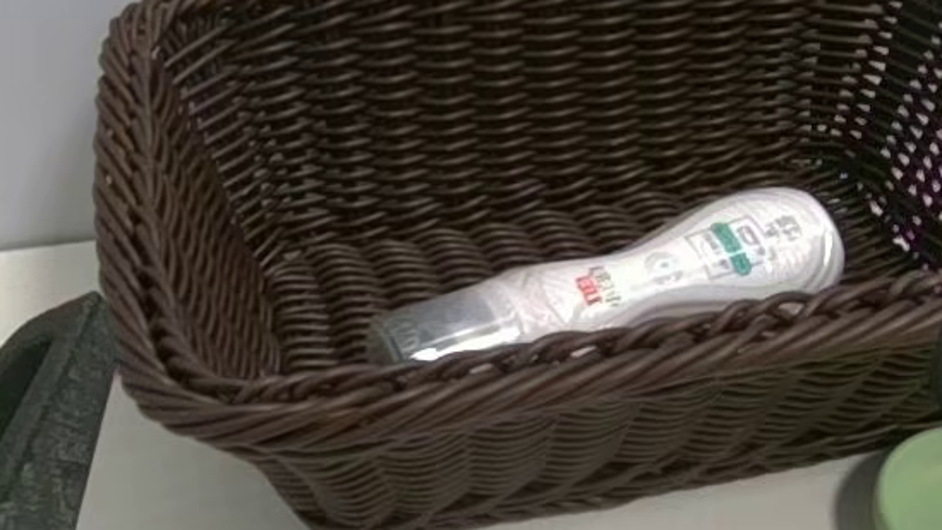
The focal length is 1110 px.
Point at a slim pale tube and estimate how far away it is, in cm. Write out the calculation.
Location: (616, 287)
Opposite edges: (378, 318), (840, 230)
Span in the image = sqrt((840 - 378)^2 + (318 - 230)^2) = 470 px
Physical span: about 14.9 cm
Depth = focal length * physical span / span in the image = 1110 * 14.9 / 470 = 35.2 cm
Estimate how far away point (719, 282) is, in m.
0.340
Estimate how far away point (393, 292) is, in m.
0.396
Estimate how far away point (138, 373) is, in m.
0.253
